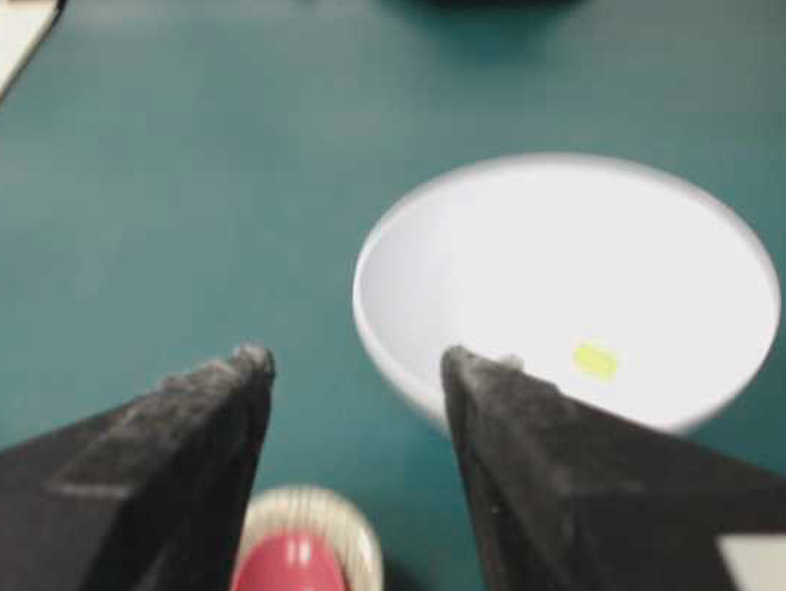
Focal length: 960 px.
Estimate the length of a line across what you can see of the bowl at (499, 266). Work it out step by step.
Actual size ≈ 15.4 cm
Edge pixels: (354, 284), (780, 298)
Size in the image = sqrt((780 - 354)^2 + (298 - 284)^2) = 426 px
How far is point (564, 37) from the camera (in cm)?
61.6
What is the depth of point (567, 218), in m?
0.414
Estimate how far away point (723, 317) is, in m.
0.364
